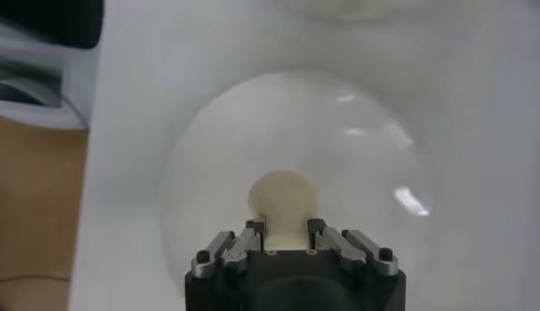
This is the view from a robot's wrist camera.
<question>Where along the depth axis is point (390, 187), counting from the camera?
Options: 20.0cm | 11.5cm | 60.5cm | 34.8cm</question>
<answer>34.8cm</answer>
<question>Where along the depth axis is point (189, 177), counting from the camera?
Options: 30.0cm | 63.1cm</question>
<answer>30.0cm</answer>
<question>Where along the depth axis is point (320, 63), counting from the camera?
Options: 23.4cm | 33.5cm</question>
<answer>33.5cm</answer>
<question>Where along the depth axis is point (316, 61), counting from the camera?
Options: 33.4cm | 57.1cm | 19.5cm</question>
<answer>33.4cm</answer>
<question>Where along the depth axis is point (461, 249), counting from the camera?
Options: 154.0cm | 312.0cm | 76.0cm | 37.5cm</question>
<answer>37.5cm</answer>
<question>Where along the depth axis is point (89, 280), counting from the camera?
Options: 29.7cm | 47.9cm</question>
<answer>29.7cm</answer>
